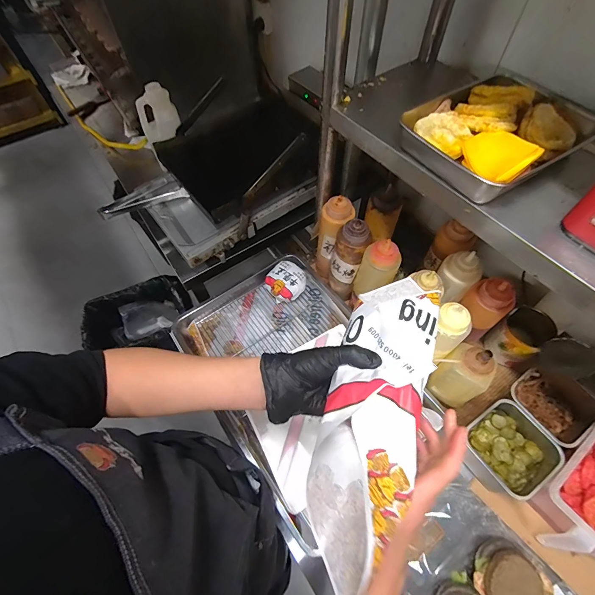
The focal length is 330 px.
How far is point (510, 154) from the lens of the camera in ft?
1.482

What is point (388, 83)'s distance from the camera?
0.632 m

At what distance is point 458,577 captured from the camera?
57.4 cm

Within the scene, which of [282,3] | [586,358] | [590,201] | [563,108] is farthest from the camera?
[282,3]

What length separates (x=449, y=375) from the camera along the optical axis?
2.098 feet

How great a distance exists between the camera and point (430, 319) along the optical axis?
14.38 inches

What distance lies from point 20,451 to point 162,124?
0.985 meters

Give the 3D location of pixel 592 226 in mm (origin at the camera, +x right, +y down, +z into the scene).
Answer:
(359, -86, 398)

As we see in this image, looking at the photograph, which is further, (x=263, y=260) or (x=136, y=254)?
(x=136, y=254)

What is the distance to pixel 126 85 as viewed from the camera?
1.050m

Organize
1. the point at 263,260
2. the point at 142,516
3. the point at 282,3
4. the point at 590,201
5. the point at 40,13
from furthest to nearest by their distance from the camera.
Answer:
the point at 40,13
the point at 282,3
the point at 263,260
the point at 590,201
the point at 142,516

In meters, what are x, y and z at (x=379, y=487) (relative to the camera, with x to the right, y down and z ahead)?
(0.068, 0.158, 0.271)

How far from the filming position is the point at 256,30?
112.1 centimetres

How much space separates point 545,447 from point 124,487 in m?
0.727

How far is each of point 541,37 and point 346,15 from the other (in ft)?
1.132

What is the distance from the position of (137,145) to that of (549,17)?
1098 millimetres

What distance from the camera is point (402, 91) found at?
64.1 centimetres

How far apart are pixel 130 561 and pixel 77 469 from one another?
7.2 cm

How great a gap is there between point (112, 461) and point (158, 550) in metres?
0.078

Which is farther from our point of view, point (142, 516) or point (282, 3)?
point (282, 3)

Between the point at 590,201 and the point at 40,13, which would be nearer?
the point at 590,201

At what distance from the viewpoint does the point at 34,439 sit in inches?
9.01

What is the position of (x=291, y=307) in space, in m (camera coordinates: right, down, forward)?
(-0.015, 0.026, 0.865)
